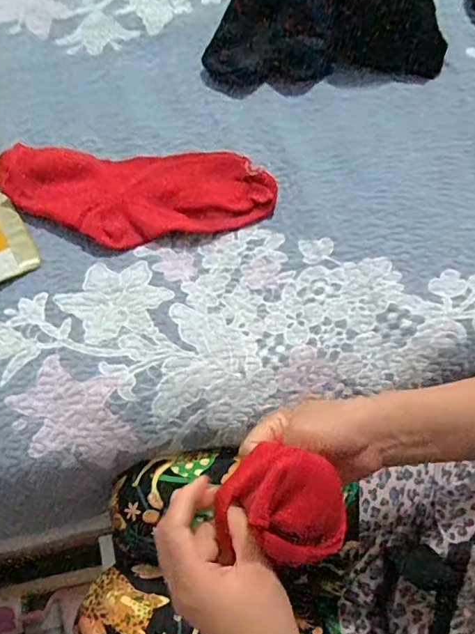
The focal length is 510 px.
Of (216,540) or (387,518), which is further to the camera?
(387,518)

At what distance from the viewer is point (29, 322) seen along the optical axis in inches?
17.65

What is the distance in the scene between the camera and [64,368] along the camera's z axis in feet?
1.402

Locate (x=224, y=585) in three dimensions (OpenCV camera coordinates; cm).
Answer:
(-0.7, 15.7, 26.6)

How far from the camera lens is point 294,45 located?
1.870ft

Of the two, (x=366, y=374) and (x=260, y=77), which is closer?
(x=366, y=374)

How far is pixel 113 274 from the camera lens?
480 mm

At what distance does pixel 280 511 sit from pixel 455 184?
14.37 inches

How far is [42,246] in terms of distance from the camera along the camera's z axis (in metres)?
0.490

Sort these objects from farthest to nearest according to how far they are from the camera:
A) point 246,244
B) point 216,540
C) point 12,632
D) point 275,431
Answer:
1. point 12,632
2. point 246,244
3. point 275,431
4. point 216,540

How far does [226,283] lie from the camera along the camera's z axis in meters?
0.474

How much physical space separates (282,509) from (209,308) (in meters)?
0.222

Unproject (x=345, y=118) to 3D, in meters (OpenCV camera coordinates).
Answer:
(0.103, -0.173, 0.552)

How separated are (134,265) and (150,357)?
0.095 meters

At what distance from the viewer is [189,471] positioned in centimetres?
42.2

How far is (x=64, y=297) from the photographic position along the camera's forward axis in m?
0.464

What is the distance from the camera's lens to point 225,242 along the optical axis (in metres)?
0.496

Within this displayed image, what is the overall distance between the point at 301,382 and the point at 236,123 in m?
0.271

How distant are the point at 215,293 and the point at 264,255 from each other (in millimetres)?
58

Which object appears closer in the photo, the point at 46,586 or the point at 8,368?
the point at 8,368

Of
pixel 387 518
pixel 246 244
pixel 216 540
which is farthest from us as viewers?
pixel 246 244

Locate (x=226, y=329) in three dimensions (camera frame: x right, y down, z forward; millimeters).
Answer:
(-9, 20, 449)

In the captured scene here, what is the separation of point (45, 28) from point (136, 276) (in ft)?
1.041
